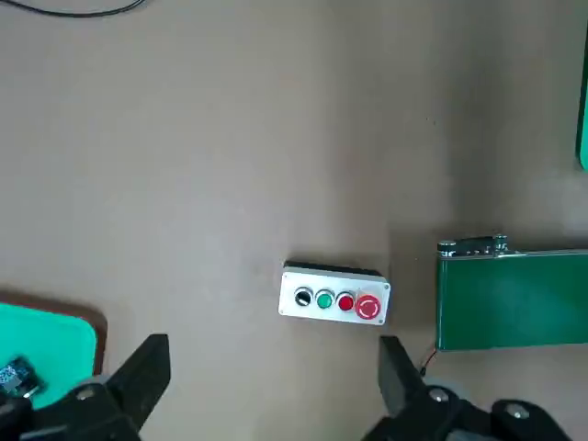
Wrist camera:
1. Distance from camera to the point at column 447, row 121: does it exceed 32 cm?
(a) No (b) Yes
b
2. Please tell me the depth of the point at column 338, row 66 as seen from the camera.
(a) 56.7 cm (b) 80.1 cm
a
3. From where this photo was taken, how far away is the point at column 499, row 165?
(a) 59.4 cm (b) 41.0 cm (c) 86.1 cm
a
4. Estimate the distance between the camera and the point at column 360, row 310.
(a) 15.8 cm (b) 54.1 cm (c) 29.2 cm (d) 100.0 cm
b
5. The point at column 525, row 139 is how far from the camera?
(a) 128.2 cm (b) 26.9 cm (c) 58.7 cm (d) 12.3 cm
c
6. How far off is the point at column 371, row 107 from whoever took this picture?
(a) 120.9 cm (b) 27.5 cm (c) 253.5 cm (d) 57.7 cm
d
